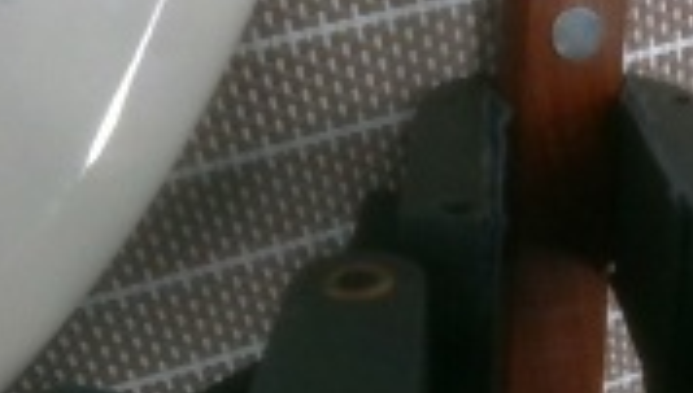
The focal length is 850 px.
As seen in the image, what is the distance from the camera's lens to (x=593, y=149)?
0.285ft

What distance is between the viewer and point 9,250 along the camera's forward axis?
96 millimetres

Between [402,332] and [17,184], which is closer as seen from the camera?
[402,332]

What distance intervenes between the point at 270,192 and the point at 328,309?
0.040 metres

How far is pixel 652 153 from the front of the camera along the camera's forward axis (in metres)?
0.077

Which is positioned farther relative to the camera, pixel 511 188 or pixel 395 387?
pixel 511 188

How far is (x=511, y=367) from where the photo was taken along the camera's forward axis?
0.098 m

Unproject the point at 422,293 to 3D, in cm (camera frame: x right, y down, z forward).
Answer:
(0.6, 0.8, 7.0)

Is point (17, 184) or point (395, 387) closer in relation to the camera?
point (395, 387)

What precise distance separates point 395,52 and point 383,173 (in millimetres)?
15

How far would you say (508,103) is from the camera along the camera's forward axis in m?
0.086

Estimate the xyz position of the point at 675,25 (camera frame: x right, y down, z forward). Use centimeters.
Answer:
(4.1, -2.1, 10.0)

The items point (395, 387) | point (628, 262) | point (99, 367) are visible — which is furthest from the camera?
point (99, 367)

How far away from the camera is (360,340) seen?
6.5cm

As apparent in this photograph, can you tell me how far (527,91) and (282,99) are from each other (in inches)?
1.22

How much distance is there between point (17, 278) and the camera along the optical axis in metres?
0.098

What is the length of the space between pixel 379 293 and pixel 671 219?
0.087ft

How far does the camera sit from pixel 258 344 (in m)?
0.119

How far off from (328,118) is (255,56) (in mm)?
12

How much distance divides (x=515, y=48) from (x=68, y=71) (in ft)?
0.145

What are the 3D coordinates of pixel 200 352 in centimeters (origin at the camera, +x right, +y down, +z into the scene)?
(-1.8, 2.0, 11.7)

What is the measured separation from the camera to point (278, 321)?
6.8 centimetres

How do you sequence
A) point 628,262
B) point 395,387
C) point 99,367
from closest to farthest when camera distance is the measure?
point 395,387
point 628,262
point 99,367
